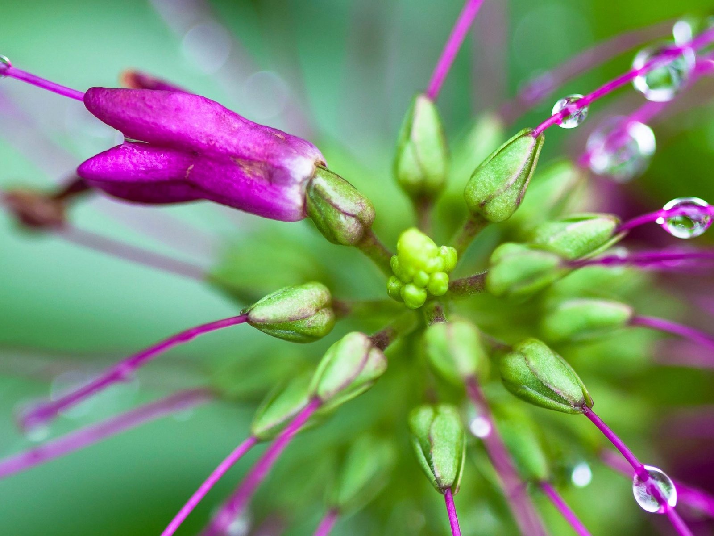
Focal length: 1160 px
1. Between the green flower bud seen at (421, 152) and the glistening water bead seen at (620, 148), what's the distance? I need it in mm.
11 mm
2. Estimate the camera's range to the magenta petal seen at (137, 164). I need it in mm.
47 mm
